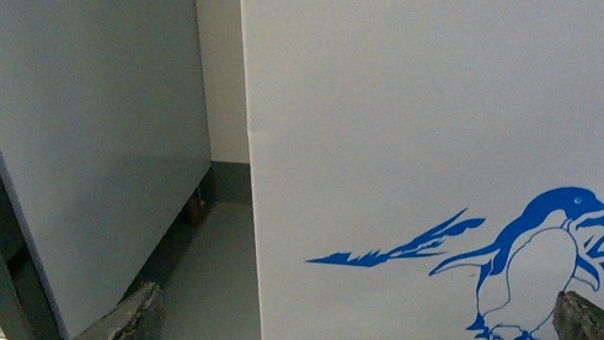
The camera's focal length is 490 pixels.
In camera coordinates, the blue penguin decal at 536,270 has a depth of thirty centimetres.
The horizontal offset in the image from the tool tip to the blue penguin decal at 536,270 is thirteen centimetres to the right.
